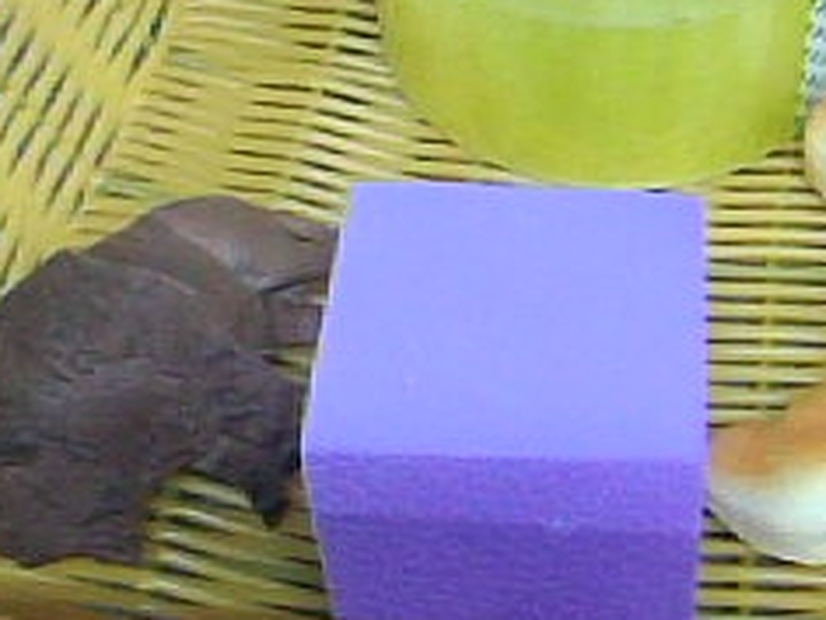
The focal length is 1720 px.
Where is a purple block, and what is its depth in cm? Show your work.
Position in the image: (509, 390)
Endpoints: (310, 414), (705, 432)
Size in pixels = sqrt((705 - 310)**2 + (432 - 414)**2) = 395 px
Real size ~ 5.9 cm
Depth = focal length * real size / size in pixels = 1720 * 5.9 / 395 = 25.7 cm
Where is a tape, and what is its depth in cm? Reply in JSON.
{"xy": [568, 68], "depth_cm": 34.5}
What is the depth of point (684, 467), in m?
0.254
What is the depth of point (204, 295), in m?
0.312
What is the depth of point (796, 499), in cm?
30.0
